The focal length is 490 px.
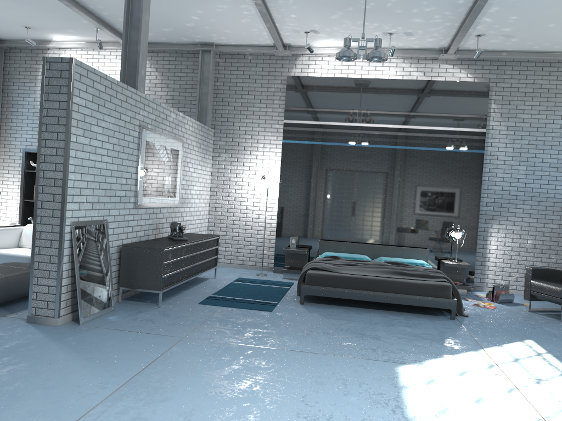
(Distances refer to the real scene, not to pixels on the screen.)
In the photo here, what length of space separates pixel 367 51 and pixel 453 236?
3.42 metres

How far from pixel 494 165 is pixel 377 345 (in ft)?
16.1

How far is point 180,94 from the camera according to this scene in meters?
9.01

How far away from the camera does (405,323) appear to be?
18.4ft

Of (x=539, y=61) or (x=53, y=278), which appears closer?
(x=53, y=278)

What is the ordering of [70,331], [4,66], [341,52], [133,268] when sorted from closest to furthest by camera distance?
[70,331] < [133,268] < [341,52] < [4,66]

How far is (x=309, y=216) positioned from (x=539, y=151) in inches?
156

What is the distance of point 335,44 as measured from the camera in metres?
8.24

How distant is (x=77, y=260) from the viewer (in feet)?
15.3

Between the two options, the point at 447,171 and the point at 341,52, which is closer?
the point at 341,52

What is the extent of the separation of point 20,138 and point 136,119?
198 inches

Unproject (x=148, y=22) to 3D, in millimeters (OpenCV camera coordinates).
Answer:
(-1639, -2332, 6019)

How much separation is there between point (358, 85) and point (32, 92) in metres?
6.28

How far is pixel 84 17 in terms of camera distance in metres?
7.43

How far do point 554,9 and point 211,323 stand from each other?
18.9 ft

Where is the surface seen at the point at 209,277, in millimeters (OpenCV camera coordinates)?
(-1129, 1068, 7728)

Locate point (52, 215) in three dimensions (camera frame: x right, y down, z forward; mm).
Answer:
(-2125, 43, 4535)

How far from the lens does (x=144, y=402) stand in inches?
120

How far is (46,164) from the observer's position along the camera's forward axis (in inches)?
179

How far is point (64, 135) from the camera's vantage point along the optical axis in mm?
4506

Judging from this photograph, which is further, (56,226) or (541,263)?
(541,263)

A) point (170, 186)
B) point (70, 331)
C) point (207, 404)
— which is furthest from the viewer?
point (170, 186)

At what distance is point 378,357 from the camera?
4281 millimetres
